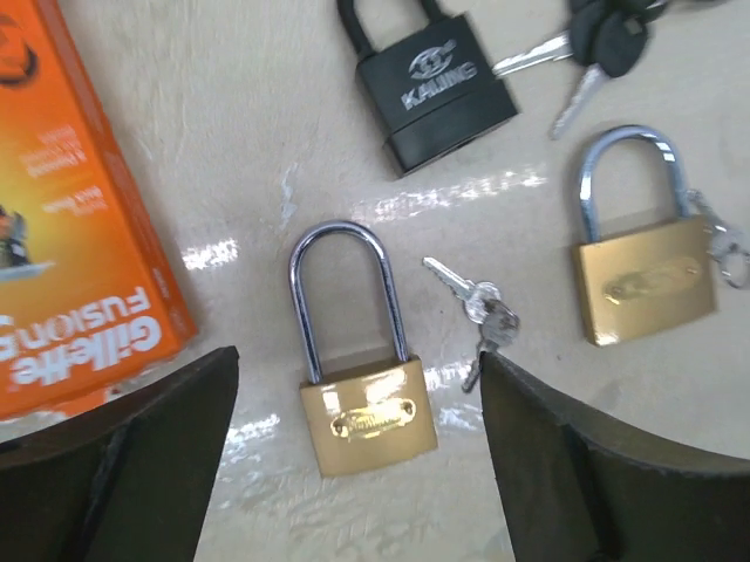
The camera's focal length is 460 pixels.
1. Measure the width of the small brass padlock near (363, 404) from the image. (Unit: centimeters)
about 4.6 centimeters
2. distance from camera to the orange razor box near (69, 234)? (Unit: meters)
about 0.174 meters
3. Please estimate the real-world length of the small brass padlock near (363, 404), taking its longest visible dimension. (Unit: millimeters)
about 114 millimeters
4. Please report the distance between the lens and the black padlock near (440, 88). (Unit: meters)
about 0.182 meters
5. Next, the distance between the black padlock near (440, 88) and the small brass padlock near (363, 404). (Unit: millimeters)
about 138 millimeters
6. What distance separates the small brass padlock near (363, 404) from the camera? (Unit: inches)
about 8.0 inches
